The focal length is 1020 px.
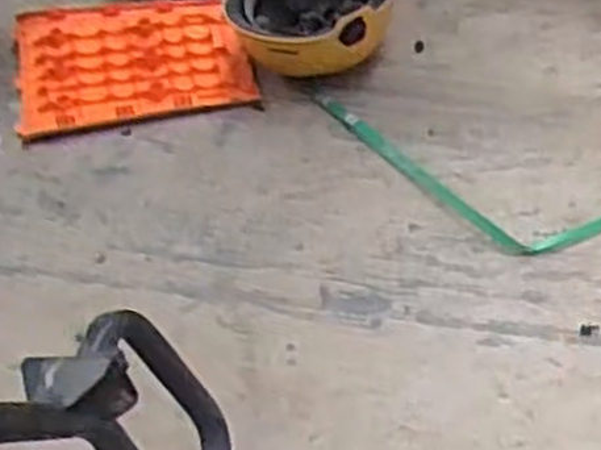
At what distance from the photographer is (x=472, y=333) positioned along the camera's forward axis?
1.140m

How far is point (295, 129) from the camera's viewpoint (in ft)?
4.604

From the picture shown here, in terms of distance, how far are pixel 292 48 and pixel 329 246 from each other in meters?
0.328

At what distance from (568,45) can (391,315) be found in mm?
624

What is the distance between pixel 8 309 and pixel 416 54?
0.709 metres

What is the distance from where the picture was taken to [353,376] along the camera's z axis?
1.115 meters

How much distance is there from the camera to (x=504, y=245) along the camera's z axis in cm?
124.7

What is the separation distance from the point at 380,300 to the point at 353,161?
0.237 metres

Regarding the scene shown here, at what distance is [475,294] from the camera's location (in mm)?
1189

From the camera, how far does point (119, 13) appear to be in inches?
62.53

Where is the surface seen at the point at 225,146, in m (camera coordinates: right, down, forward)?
(-0.100, -0.105, 1.397)

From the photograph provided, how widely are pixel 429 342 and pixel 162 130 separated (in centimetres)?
52.8

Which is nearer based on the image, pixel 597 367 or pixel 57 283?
pixel 597 367

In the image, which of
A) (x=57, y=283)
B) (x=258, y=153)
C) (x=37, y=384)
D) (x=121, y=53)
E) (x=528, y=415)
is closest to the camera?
(x=37, y=384)

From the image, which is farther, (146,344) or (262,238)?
(262,238)

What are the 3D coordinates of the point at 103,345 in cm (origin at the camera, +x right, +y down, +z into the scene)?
(-10.7, 6.5, 55.7)

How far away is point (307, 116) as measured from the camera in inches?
56.09

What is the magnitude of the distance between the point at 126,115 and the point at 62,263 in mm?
288

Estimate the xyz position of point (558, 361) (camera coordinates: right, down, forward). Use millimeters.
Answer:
(285, 150, 1102)

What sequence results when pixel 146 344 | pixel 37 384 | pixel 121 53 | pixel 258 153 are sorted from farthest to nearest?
pixel 121 53, pixel 258 153, pixel 146 344, pixel 37 384

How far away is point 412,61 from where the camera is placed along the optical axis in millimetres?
1526

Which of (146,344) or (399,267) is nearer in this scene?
(146,344)

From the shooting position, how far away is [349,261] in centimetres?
123.8
